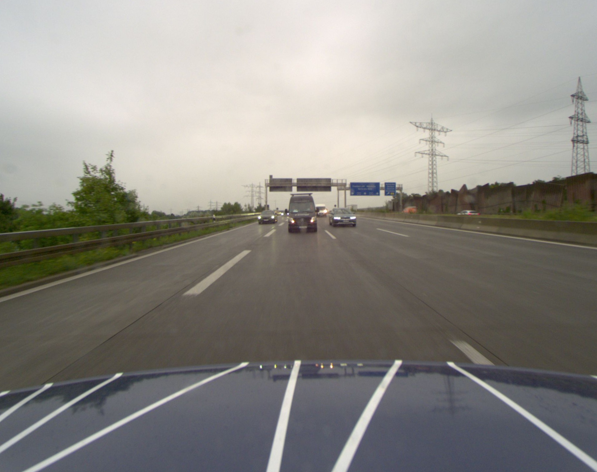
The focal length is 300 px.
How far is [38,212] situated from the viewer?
53.8ft

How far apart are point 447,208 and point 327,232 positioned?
53337 millimetres

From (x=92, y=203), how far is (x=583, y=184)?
155 feet

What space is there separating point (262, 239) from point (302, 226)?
5717 millimetres

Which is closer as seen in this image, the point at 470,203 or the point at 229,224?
the point at 229,224

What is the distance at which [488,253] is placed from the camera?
1035cm

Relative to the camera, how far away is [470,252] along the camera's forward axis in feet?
35.1

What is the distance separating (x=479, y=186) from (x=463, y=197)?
524 centimetres

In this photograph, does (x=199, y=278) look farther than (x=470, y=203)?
No

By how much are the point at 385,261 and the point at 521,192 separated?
45067mm

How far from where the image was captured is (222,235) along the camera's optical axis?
1978 centimetres

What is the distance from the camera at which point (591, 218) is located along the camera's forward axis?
11543 mm

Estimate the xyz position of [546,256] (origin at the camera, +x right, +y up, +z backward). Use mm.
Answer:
(7698, -622, -9385)

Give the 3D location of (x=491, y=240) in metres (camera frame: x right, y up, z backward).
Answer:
(8.94, -0.16, -13.95)

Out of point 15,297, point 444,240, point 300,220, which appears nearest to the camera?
point 15,297

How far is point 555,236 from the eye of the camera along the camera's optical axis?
1215cm

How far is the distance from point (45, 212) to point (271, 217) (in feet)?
66.4

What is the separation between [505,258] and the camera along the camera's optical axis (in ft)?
30.4

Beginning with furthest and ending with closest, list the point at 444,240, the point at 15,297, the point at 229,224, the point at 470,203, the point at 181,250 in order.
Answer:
the point at 470,203, the point at 229,224, the point at 444,240, the point at 181,250, the point at 15,297

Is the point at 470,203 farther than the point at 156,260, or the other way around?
the point at 470,203

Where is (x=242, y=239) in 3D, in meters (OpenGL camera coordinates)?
(-3.25, -0.14, -17.28)

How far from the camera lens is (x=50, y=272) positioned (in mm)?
7546

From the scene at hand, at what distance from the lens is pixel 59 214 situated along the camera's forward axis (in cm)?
1880
